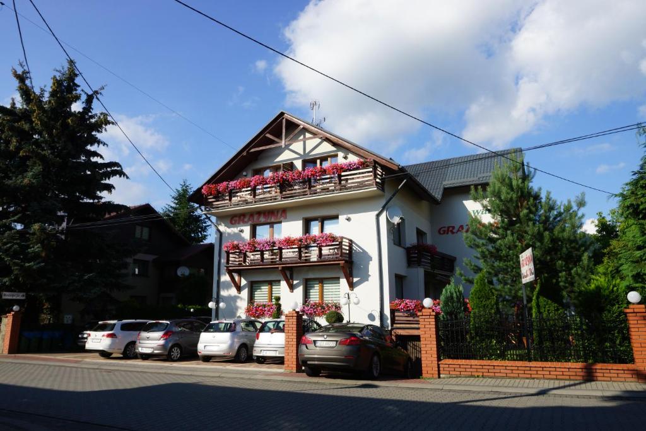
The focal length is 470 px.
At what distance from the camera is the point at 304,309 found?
21438mm

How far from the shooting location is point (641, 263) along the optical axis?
547 inches

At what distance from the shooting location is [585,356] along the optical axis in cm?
1077

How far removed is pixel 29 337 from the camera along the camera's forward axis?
71.5 feet

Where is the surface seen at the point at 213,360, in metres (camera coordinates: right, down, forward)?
(-4.14, 5.49, 17.61)

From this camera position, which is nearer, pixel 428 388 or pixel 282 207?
pixel 428 388

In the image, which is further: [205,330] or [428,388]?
[205,330]

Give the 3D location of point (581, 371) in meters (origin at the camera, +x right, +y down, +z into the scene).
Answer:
(5.82, 3.53, 10.49)

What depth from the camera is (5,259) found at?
2131 centimetres

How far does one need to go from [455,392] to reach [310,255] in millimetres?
11858

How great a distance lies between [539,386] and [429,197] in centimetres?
1539

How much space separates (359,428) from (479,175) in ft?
73.6

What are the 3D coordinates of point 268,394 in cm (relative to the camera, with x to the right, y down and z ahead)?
(-114, 372, 970)

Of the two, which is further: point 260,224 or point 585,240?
point 260,224

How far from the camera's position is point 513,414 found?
7.45 meters

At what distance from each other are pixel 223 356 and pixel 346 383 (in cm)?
688

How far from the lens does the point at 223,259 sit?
24766 mm

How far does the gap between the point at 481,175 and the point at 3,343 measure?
25.5 meters

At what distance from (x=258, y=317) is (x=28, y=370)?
32.9ft

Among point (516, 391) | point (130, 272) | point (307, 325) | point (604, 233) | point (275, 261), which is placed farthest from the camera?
point (130, 272)

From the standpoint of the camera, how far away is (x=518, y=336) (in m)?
11.4

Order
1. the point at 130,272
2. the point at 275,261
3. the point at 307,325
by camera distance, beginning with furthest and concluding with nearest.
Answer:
the point at 130,272 → the point at 275,261 → the point at 307,325

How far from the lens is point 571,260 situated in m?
17.7
